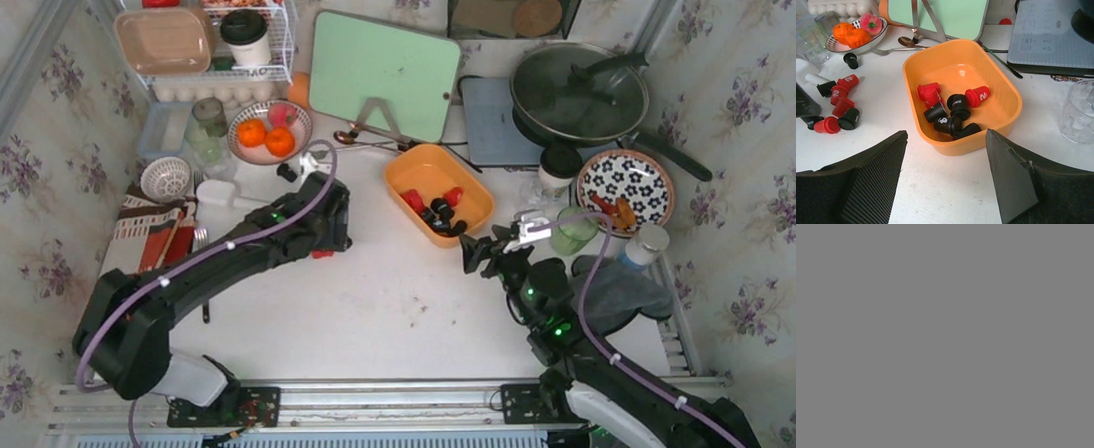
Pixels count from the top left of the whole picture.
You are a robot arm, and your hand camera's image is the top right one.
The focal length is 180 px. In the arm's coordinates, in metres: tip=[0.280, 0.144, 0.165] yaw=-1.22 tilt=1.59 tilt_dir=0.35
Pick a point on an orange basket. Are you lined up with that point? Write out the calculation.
Orange basket: at (1006, 96)
Where the gripper would land if lowered straight down: (964, 194)
Error right in the picture: about 0.086 m
Error up in the picture: about 0.139 m
Picture right, in the arm's axes = (cos(yaw), sin(yaw)) = (cos(-1.22), sin(-1.22)) = (0.344, -0.939)
Picture up, in the arm's axes = (-sin(yaw), cos(yaw)) = (0.939, 0.344)
Move = error right * picture right + error up * picture up = 0.086 * (0.344, -0.939) + 0.139 * (0.939, 0.344) = (0.160, -0.033) m
Target = tip + move = (0.280, 0.144) + (0.160, -0.033) = (0.440, 0.111) m
Distance to move = sqrt(0.160^2 + (-0.033)^2) = 0.163 m
Lined up (within 0.02 m)? 0.163 >= 0.02, so no
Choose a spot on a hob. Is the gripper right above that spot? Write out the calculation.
Hob: at (1047, 37)
Where the gripper would land if lowered straight down: (964, 194)
Error right in the picture: about 0.196 m
Error up in the picture: about 0.276 m
Picture right, in the arm's axes = (cos(yaw), sin(yaw)) = (cos(-1.22), sin(-1.22)) = (0.344, -0.939)
Picture up, in the arm's axes = (-sin(yaw), cos(yaw)) = (0.939, 0.344)
Move = error right * picture right + error up * picture up = 0.196 * (0.344, -0.939) + 0.276 * (0.939, 0.344) = (0.327, -0.089) m
Target = tip + move = (0.280, 0.144) + (0.327, -0.089) = (0.607, 0.055) m
Distance to move = sqrt(0.327^2 + (-0.089)^2) = 0.339 m
Lined up (within 0.02 m)? 0.339 >= 0.02, so no
